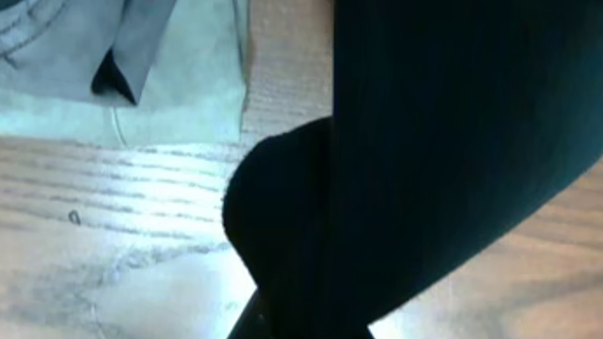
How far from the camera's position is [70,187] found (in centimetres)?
24.5

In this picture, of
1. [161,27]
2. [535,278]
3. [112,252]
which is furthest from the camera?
[535,278]

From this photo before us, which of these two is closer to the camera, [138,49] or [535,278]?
[138,49]

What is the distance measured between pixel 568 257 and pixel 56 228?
0.240 m

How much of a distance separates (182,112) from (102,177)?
6.0 cm

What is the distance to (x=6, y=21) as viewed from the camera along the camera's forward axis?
166 mm

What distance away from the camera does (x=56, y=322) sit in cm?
26.6

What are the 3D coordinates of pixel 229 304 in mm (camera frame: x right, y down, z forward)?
(-33, 62, 271)

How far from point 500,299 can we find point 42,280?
0.215 meters

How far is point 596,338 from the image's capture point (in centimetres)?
29.9

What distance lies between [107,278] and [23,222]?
4.4cm

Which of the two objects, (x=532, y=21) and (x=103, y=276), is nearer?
(x=532, y=21)

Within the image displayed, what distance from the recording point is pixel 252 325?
0.261 ft

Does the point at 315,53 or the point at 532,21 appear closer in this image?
the point at 532,21

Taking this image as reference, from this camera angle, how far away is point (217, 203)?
0.254 m

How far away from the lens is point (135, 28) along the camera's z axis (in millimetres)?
181

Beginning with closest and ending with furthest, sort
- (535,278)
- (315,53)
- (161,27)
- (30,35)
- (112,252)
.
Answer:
(30,35), (161,27), (315,53), (112,252), (535,278)

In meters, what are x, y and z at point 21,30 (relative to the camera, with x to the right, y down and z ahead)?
(-0.084, -0.042, 0.166)

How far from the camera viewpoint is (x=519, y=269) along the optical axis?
281 millimetres

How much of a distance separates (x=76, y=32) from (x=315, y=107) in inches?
4.30

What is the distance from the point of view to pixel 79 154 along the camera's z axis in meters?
0.241

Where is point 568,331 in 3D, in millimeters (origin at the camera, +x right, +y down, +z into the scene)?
(135, 81, 296)

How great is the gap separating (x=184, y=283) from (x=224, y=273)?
19 mm
